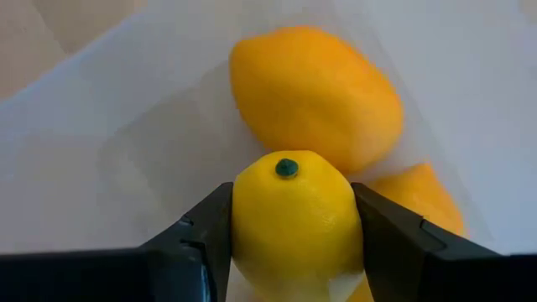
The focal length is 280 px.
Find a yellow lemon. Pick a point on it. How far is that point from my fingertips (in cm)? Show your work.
Where the fingertips would meet: at (294, 198), depth ~ 10.9 cm
Yellow lemon: at (320, 106), depth ~ 10.4 cm
Forward = object depth - fingertip depth = 10.4 - 10.9 = -0.5 cm
Right of the fingertips ~ 0.9 cm
Down from the fingertips ~ -3.6 cm
Distance = sqrt(forward**2 + right**2 + down**2) = sqrt((-0.5)**2 + 0.9**2 + (-3.6)**2) = 3.7 cm
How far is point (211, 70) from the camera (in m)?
0.153
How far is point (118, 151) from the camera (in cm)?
15.9
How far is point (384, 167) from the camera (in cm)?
15.3
